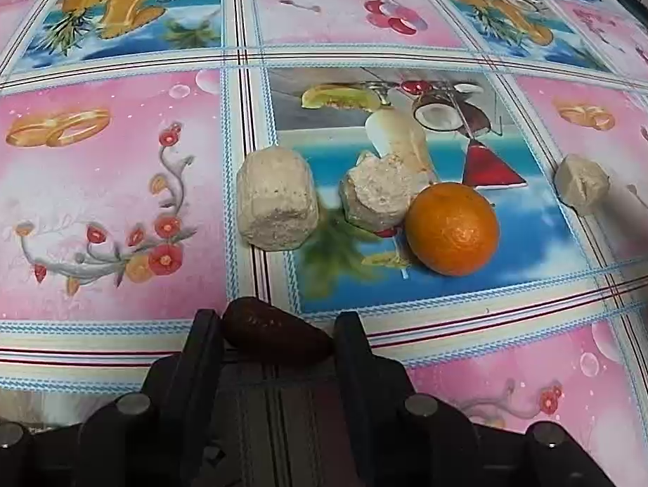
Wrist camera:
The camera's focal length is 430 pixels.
1. If I exchange the positions of the orange near <452, 228> and the dark brown date near <261, 330>, which way does the orange near <452, 228> travel in this photo, right or left?
left
2. Which horizontal direction in the image must a gripper holding the dark brown date near <261, 330> go to deliver it to the orange near <452, 228>, left or right?
right
